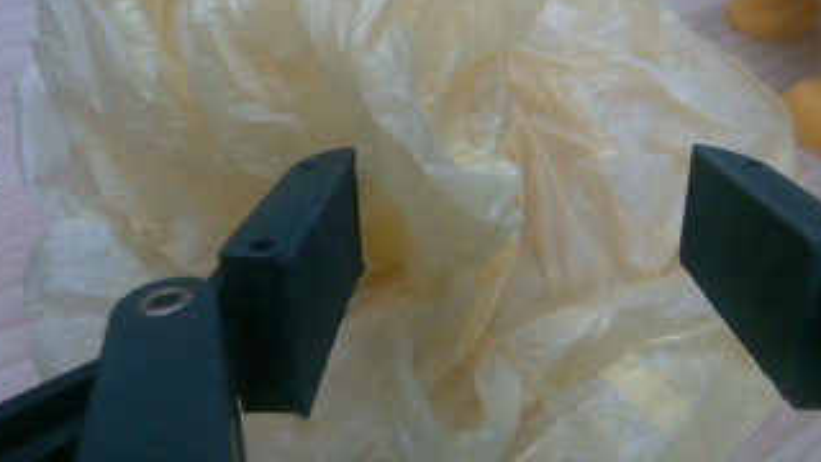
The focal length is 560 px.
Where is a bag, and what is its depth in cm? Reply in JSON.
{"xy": [434, 78], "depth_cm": 9.4}
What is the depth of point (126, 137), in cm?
10.7
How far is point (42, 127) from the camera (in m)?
0.12
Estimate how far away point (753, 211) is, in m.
0.08
